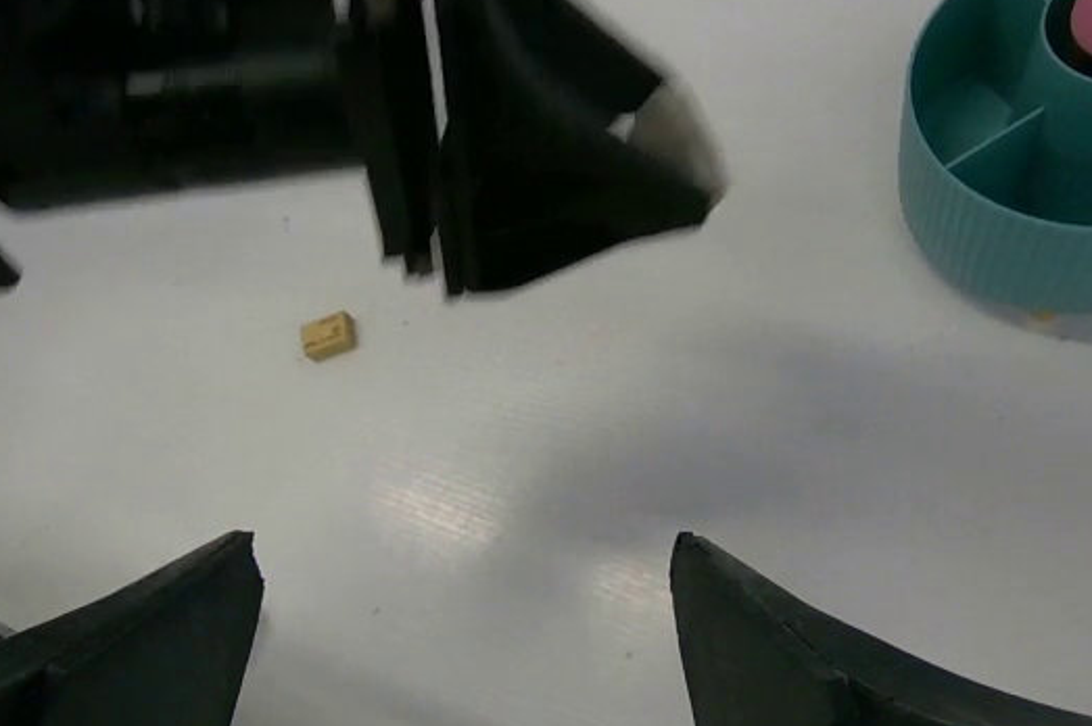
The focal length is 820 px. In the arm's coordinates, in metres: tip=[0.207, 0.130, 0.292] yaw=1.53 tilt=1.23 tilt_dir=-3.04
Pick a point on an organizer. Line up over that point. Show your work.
Organizer: at (1040, 182)
Going straight down, the gripper lands at: (706, 664)
Offset right in the picture ≈ 0.166 m
Offset up in the picture ≈ 0.196 m
Picture right, in the arm's axes = (cos(yaw), sin(yaw)) = (cos(1.53), sin(1.53)) = (0.041, 0.999)
Picture up, in the arm's axes = (-sin(yaw), cos(yaw)) = (-0.999, 0.041)
Move = offset right · picture right + offset up · picture up = 0.166 · (0.041, 0.999) + 0.196 · (-0.999, 0.041) = (-0.189, 0.174) m
New position = tip + move = (0.207, 0.130) + (-0.189, 0.174) = (0.018, 0.304) m
Distance to move = √((-0.189)² + 0.174²) = 0.257 m
Lined up before the move (within 0.02 m)? 0.257 ≥ 0.02, so no
